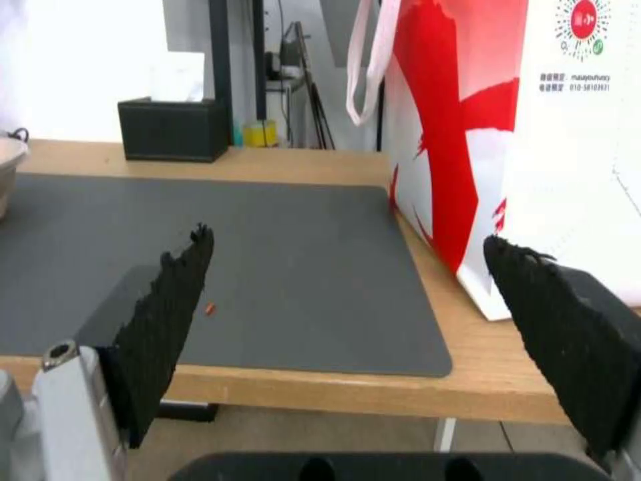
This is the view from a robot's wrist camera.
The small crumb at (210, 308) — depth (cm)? The small crumb at (210, 308) sits about 30.2 centimeters away.
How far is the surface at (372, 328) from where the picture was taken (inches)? That's 11.4 inches.
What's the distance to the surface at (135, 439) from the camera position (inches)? It's 3.0 inches away.
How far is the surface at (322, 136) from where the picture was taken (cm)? I'd estimate 284.1 centimeters.
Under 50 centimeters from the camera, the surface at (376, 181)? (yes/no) no
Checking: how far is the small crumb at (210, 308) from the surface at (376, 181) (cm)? Looks like 41.2 centimeters.
